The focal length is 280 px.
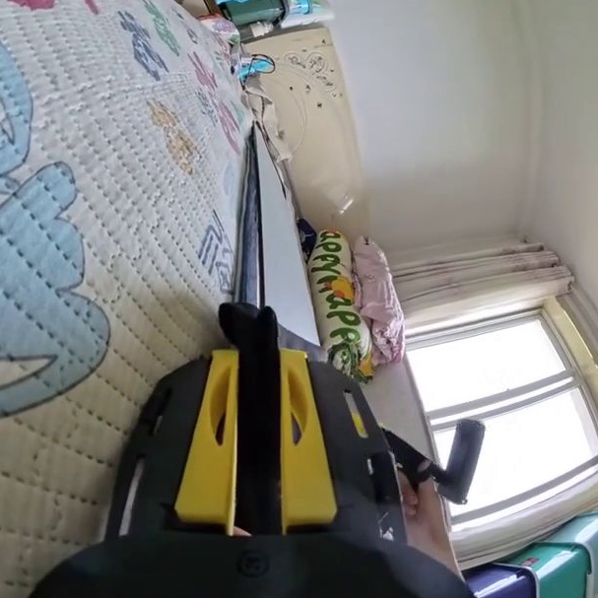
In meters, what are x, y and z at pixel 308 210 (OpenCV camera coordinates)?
(0.102, -0.820, 2.530)

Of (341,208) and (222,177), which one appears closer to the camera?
(222,177)

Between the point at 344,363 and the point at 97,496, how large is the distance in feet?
5.996

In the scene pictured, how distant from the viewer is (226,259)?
26.2cm

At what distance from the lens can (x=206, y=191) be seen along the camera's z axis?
0.822 ft

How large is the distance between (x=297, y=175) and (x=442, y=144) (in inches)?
56.16

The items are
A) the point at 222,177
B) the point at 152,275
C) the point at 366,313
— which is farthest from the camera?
the point at 366,313

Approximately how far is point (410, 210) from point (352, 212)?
0.637 m

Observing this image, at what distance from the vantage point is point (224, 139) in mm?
416

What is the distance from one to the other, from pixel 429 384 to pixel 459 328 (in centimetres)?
69.6

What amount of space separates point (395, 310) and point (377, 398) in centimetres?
67.7

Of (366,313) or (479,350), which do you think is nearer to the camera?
(366,313)

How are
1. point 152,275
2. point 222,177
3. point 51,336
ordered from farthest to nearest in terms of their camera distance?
1. point 222,177
2. point 152,275
3. point 51,336

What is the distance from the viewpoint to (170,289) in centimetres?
16.1

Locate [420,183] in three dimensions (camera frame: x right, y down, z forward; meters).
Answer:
(1.198, -1.150, 2.526)

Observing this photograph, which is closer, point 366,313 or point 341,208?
point 366,313

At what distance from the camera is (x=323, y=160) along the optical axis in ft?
7.356

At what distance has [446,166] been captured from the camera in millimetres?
2403

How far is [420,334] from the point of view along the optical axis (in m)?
2.553

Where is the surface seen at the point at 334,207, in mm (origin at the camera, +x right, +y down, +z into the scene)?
(342, -862, 2566)

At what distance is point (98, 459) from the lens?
7.1 centimetres

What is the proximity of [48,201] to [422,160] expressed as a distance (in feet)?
9.534

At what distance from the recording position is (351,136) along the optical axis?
2.135m
